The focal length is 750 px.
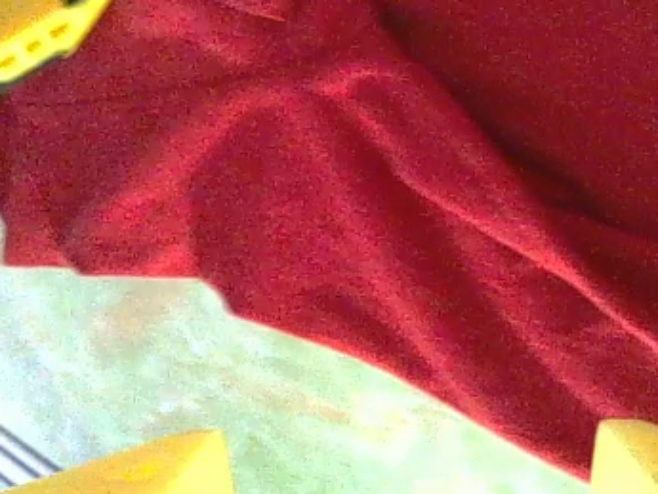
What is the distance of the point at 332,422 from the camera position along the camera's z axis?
0.32 m

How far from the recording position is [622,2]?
0.581 feet

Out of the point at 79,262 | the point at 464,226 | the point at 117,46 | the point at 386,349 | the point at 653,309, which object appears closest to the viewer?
the point at 653,309

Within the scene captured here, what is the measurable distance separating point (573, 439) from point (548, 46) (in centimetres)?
11.9

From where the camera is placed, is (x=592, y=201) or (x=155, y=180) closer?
(x=592, y=201)

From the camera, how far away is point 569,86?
0.630 feet

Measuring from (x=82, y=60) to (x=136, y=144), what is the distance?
0.150ft

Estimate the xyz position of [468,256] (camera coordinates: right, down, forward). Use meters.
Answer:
(0.044, 0.003, 0.233)

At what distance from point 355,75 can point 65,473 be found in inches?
6.50

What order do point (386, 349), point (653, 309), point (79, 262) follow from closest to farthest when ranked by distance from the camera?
point (653, 309) < point (386, 349) < point (79, 262)

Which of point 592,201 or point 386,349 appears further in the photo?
point 386,349

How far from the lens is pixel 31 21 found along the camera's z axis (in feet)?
0.93

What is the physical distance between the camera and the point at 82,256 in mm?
354

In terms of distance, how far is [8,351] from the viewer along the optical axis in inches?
20.16

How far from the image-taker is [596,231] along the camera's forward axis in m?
0.19

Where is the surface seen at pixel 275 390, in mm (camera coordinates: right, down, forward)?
(-23, 62, 336)

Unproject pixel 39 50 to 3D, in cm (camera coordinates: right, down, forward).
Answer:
(-11.3, -7.7, 29.5)

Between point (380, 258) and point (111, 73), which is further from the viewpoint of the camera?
point (111, 73)

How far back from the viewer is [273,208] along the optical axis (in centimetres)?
27.8

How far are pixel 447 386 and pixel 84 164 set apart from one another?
198mm

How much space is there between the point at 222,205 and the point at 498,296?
12.0 centimetres

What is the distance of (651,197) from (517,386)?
7.7cm

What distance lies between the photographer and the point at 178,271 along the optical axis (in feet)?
1.11
